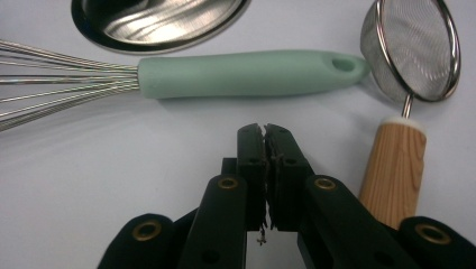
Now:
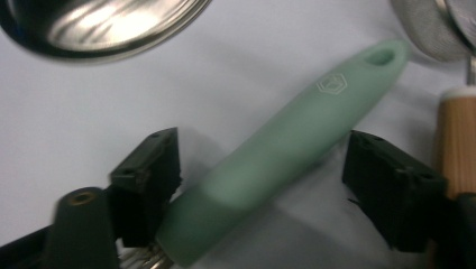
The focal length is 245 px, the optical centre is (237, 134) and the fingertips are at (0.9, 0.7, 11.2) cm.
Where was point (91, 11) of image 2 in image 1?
[139, 18]
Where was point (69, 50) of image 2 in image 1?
[117, 40]
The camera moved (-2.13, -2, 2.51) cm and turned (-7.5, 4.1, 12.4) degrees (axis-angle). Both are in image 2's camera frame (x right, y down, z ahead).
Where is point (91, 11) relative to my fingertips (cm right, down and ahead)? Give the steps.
In image 1: (139, 18)
Lens distortion: small
Without the rotation = (139, 18) rotated by (7.5, -4.1, -12.4) degrees = (81, 0)
Shift in y = 0 - 11 = -11 px
Pixels from centre = 0 - 134 = -134 px
Depth = (focal length * move down - pixels from centre * move ahead) / shift = (245 * (-2) - (-134) * 2.51) / (-11) = (-490 - (-336.34)) / (-11) = -153.66 / (-11) = 14.0 cm
Right of the camera = (x - centre x) * depth / focal length = (91 - 237) * 14.0 / 245 = -8.3 cm
Down from the camera = (y - centre y) * depth / focal length = (11 - 134) * 14.0 / 245 = -7.0 cm
From the fingertips = (right, down, depth) - fingertips = (-8.3, -7.0, 14.0) - (0.9, 0.7, 11.2) = (-9.2, -7.7, 2.8) cm
Between the fingers? no
